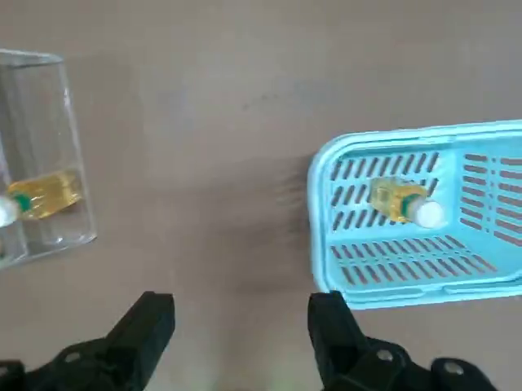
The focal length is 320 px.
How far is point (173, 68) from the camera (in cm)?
51.7
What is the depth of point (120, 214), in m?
0.571
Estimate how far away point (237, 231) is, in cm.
58.5
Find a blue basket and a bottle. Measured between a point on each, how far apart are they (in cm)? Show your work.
Blue basket: at (383, 262), depth ≈ 50.3 cm
Bottle: at (401, 199), depth ≈ 46.3 cm
Offset in the image plane ≈ 10.1 cm
Depth offset = 50.3 - 46.3 = 4.0 cm
Total distance = √(offset in the image plane² + depth offset²) = √(10.1² + 4.0²) = 10.9 cm
